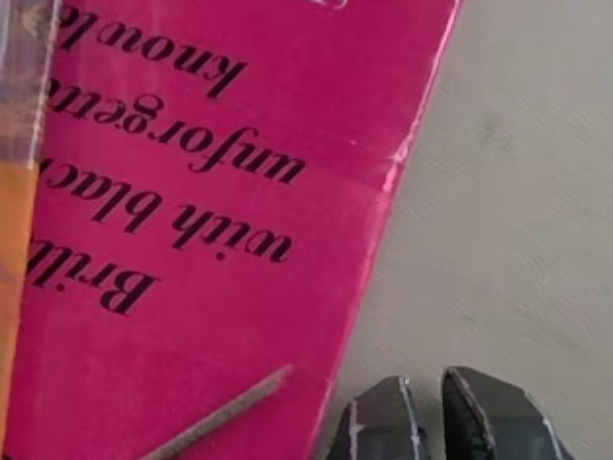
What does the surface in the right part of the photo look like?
It is a plain, light grey surface with a few faint marks.

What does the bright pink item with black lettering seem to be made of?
It seems to be made of glossy printed paper or card.

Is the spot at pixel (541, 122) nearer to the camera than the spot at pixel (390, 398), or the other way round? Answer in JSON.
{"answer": "spot at pixel (390, 398)"}

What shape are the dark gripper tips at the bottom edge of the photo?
Blocky with angled edges

